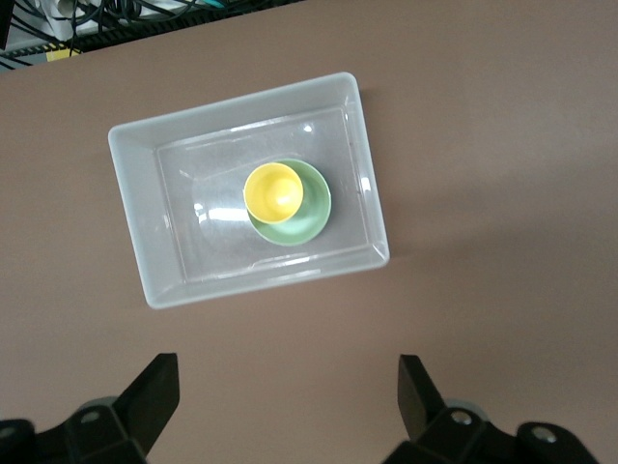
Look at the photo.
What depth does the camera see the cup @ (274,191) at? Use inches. 19.6 in
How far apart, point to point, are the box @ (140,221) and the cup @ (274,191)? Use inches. 7.2 in
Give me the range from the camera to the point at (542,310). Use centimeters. 55.0 cm
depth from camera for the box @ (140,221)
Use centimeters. 49.5 cm
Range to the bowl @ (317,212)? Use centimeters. 52.8 cm
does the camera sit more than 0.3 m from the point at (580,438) Yes
